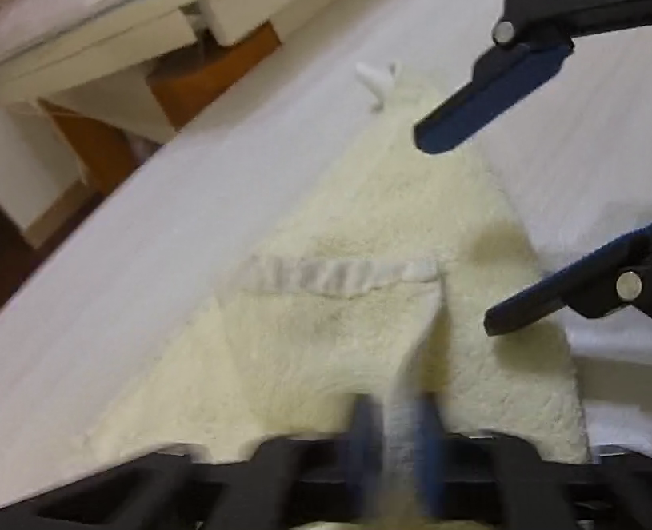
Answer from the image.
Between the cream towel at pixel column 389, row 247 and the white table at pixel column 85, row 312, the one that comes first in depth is the cream towel.
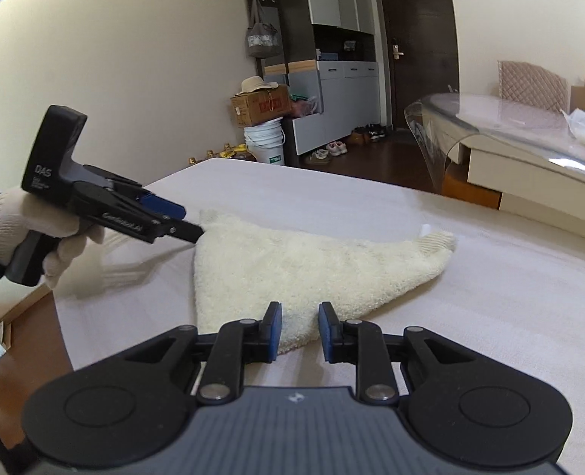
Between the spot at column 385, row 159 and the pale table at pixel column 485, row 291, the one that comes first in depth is the pale table at pixel column 485, row 291.
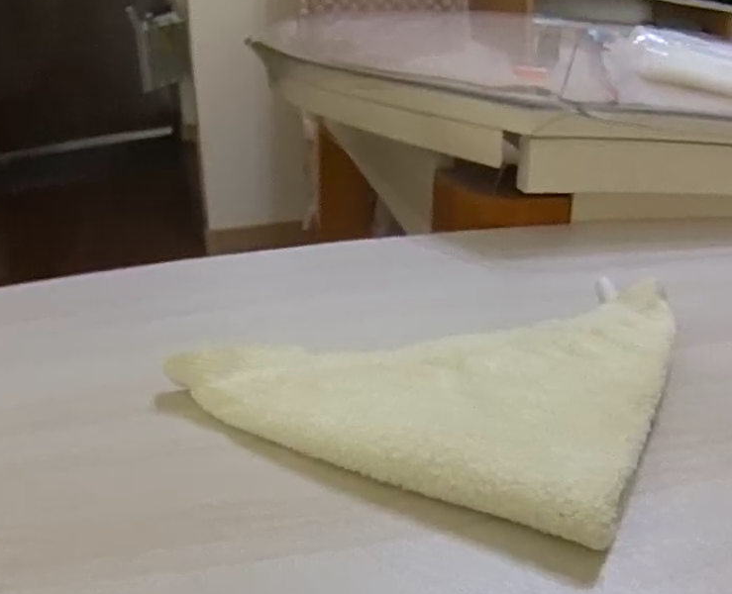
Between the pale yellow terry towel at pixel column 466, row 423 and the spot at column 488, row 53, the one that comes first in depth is the pale yellow terry towel at pixel column 466, row 423.
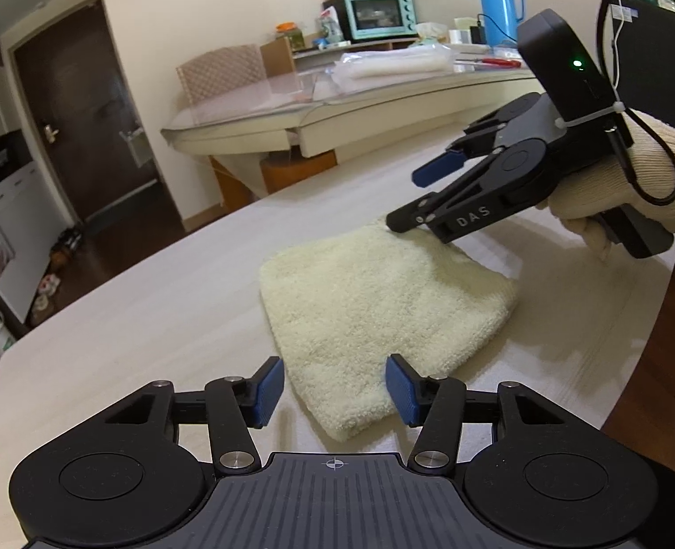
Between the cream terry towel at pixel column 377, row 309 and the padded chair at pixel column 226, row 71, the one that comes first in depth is the cream terry towel.
